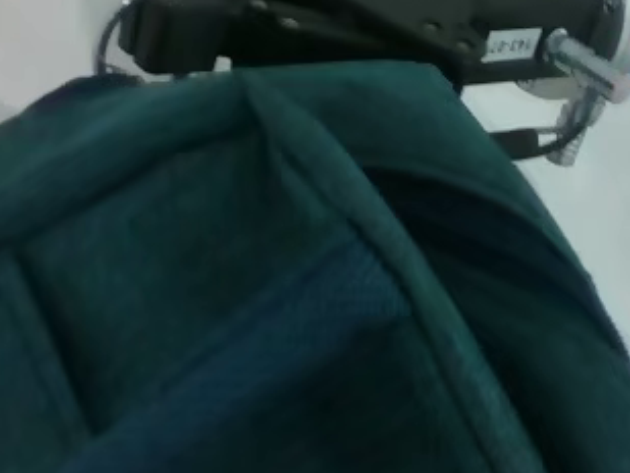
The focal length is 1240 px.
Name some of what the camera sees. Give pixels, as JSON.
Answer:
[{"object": "bag", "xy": [270, 388]}]

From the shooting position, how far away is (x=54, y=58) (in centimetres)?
42.7

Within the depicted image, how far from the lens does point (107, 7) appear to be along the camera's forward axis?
0.459 m

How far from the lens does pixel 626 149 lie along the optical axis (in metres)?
0.682

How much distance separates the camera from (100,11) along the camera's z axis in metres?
0.455

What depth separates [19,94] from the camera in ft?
1.342

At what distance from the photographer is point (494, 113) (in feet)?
1.971
